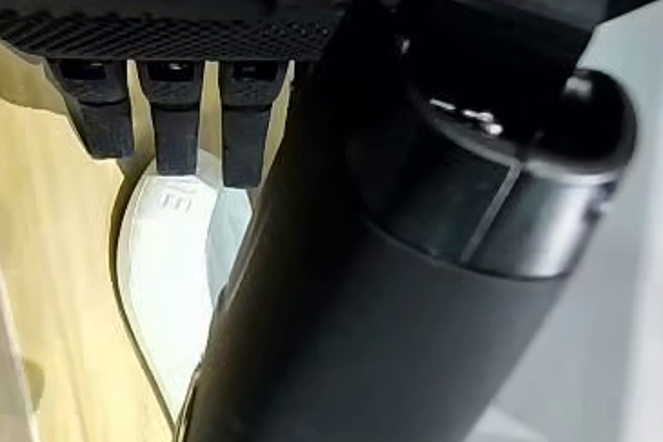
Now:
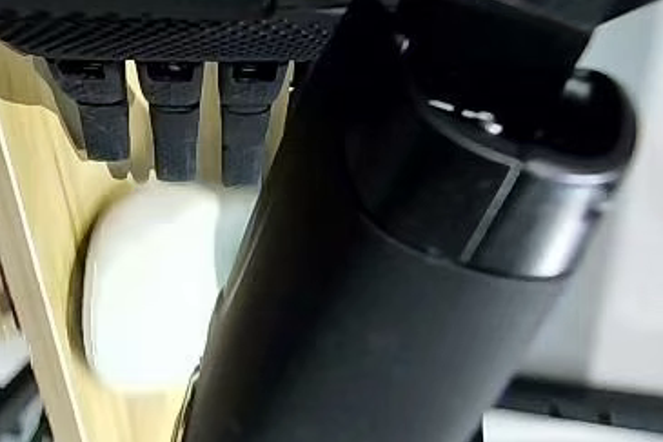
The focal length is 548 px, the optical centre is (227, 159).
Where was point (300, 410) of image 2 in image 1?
on the gripper
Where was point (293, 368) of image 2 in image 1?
on the gripper
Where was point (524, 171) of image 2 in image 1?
on the gripper
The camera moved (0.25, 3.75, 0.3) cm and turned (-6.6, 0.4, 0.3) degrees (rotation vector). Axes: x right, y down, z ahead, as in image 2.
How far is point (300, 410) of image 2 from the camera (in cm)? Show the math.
In image 1: it moves with the camera, so can't triangulate
Depth by eye ≈ 7.2 cm
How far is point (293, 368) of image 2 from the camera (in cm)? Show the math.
In image 1: it moves with the camera, so can't triangulate
Depth by eye ≈ 7.0 cm
